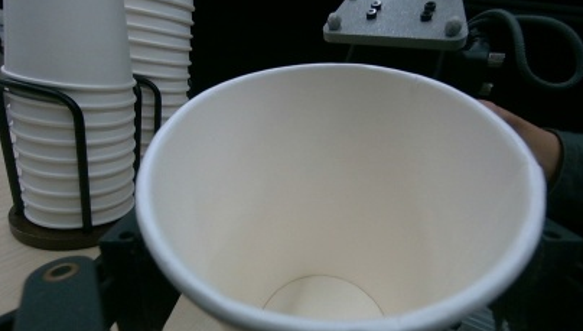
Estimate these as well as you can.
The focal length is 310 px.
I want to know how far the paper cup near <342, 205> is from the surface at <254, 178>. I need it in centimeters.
3.8 cm
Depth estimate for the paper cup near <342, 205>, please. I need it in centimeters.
12.3 cm
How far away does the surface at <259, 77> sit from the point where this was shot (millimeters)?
98 mm
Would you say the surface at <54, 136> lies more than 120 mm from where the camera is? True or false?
True
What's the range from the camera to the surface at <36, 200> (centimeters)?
25.0 cm
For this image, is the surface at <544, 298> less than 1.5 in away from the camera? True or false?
False
